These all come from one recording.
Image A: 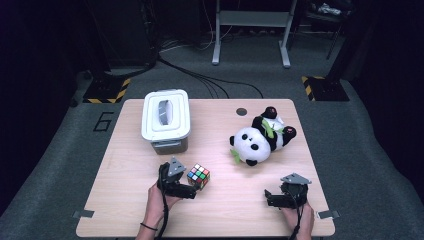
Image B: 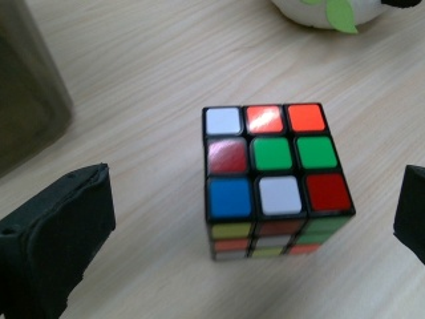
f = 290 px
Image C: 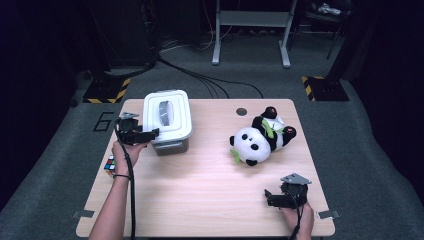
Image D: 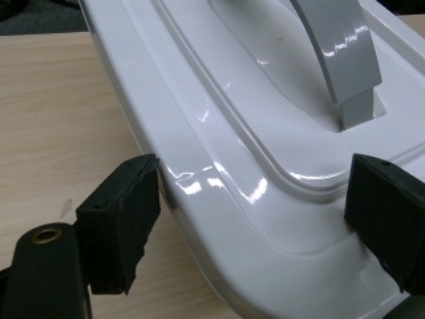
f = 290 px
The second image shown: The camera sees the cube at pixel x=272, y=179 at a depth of 0.112 m.
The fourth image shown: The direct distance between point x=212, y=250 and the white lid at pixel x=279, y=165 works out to 0.048 m.
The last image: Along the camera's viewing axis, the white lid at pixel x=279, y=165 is 0.118 m out.
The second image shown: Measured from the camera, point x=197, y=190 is 0.175 m away.
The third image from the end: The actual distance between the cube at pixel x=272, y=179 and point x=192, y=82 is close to 0.135 m.
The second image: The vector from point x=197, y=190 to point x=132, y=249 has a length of 0.048 m.
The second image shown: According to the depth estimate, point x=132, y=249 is 0.157 m from the camera.
